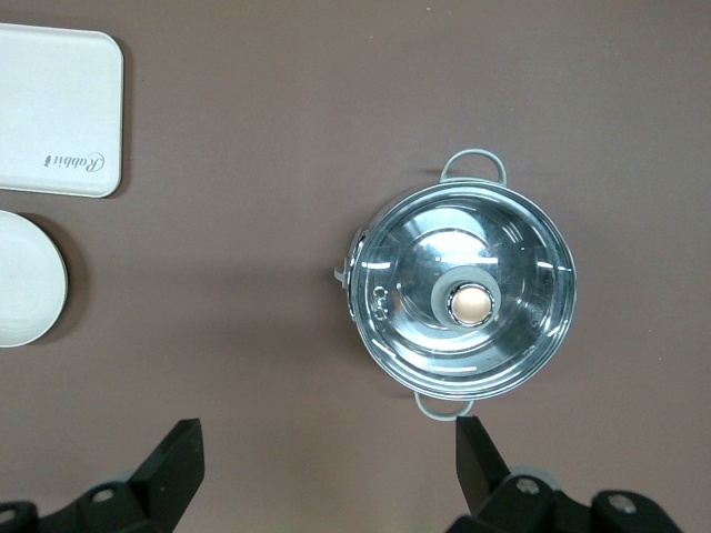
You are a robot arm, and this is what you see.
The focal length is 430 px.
**Question:** How deep is the pot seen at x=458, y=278 relative to the fingertips, in the gripper's pointing direction?
Options: 26 cm | 46 cm | 9 cm | 15 cm
**Answer:** 26 cm

**Question:** Left or right of the claw is the pot?
Options: left | right
**Answer:** right

**Question:** How far above or below the gripper's pointing line is the pot in the wrist camera image? Roughly is fine.
**Answer:** 2 cm up

